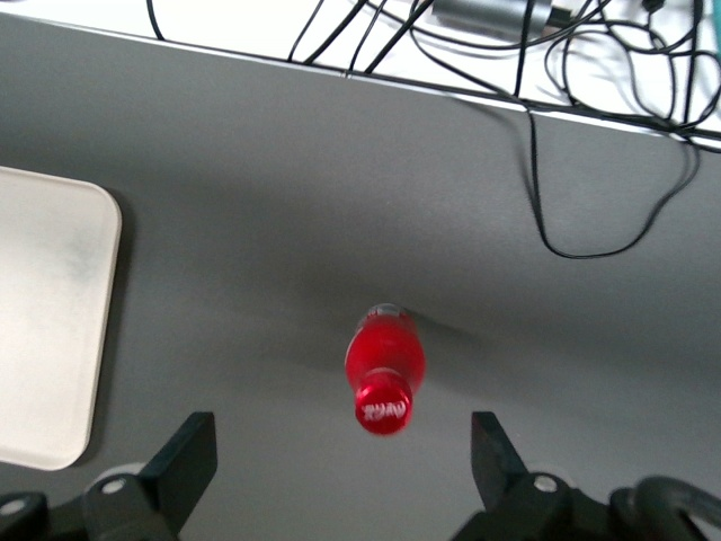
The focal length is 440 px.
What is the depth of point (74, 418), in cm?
40.2
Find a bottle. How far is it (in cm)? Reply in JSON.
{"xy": [384, 357], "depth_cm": 24.0}
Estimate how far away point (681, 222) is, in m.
0.37
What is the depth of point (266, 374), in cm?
39.3
